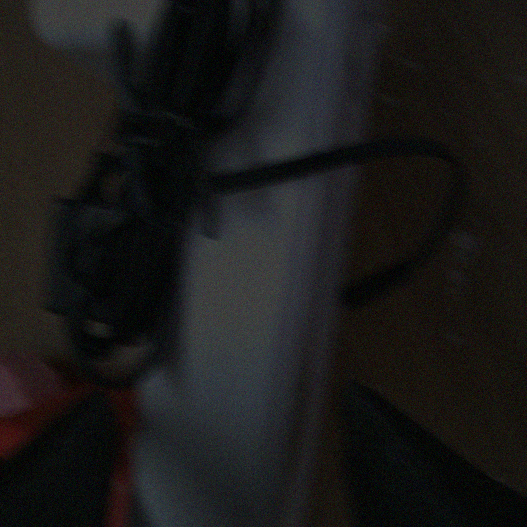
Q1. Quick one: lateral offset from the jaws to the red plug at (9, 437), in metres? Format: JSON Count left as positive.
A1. {"left_m": 0.064}

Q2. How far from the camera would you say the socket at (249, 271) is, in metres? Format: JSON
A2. {"result_m": 0.076}

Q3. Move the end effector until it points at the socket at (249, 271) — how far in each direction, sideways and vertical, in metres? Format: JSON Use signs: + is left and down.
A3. {"left_m": -0.003, "down_m": -0.037}

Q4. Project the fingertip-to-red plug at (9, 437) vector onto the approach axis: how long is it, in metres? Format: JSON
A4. {"result_m": 0.020}

